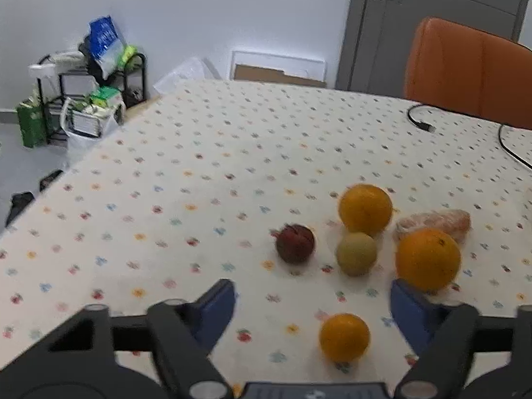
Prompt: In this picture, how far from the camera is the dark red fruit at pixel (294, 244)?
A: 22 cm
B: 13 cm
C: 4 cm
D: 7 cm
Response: A

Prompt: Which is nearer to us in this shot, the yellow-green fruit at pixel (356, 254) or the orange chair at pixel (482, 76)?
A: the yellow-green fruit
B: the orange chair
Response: A

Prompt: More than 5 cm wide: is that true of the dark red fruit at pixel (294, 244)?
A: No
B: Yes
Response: A

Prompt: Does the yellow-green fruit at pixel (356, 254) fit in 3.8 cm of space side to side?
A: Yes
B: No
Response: A

